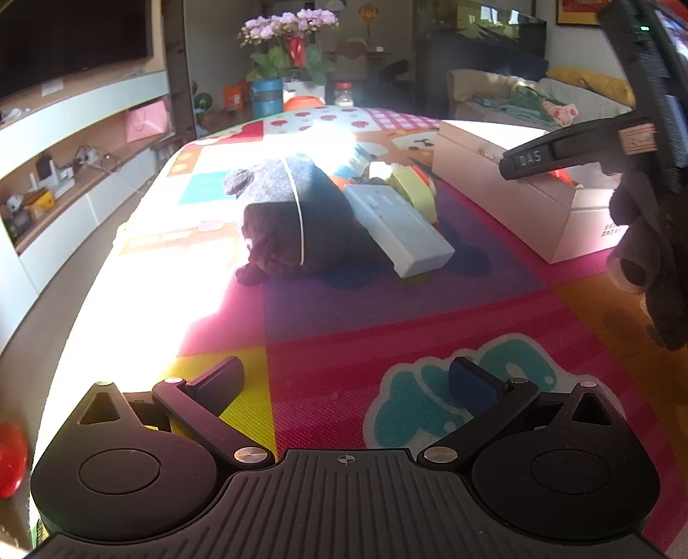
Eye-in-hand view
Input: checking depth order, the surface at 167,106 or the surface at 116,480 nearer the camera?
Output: surface at 116,480
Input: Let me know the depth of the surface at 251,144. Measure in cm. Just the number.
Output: 45.3
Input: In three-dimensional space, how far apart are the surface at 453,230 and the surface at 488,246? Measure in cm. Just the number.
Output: 3.4
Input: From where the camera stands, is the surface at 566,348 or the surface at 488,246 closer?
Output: surface at 566,348
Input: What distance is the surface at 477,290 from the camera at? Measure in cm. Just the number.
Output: 20.1
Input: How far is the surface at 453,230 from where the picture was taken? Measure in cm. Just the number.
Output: 25.9
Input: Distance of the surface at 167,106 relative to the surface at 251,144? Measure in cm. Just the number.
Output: 213.2
